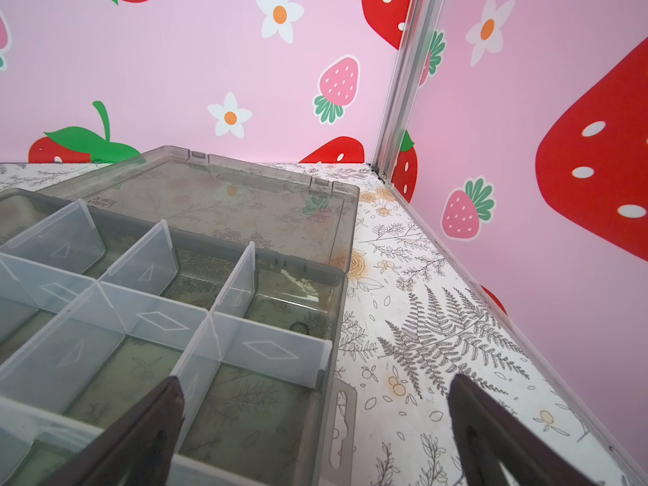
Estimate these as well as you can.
By my estimate, point x=599, y=268 is 236 mm from the camera.
The range from the camera to point x=111, y=327 is 179 mm.
By my estimate, point x=191, y=246 is 224 mm from the camera.
Given point x=47, y=284 and point x=510, y=394, the farther one from the lens is point x=510, y=394.
